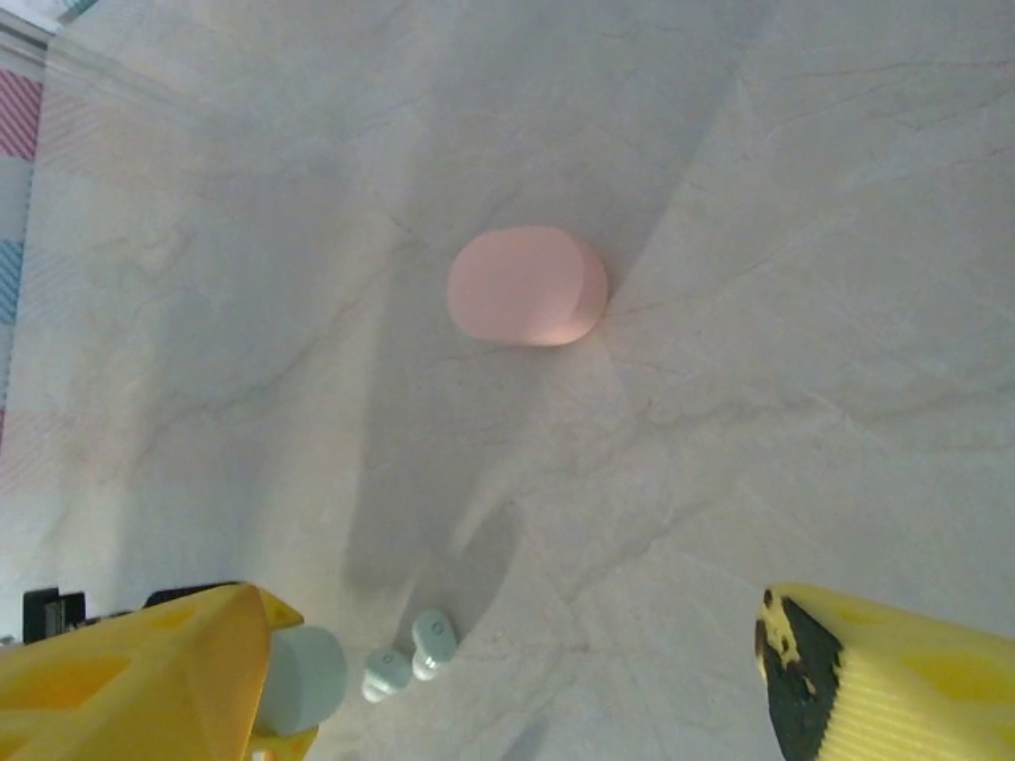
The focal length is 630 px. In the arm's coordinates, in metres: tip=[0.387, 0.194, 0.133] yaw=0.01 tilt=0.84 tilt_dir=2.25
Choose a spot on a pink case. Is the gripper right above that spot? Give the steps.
Pink case: pixel (527, 286)
Where the gripper would land: (731, 548)
Offset right in the image ≈ -0.055 m
Offset up in the image ≈ 0.088 m
Image right, in the arm's axes = (cos(yaw), sin(yaw)) = (cos(0.01), sin(0.01)) = (1.000, 0.010)
Image up, in the arm's axes = (-sin(yaw), cos(yaw)) = (-0.010, 1.000)
Move = offset right × image right + offset up × image up = -0.055 × (1.000, 0.010) + 0.088 × (-0.010, 1.000) = (-0.056, 0.087) m
Target = tip + move = (0.387, 0.194) + (-0.056, 0.087) = (0.331, 0.281) m
Length of the move = √((-0.056)² + 0.087²) = 0.103 m
Lined up (within 0.02 m)? 0.103 ≥ 0.02, so no
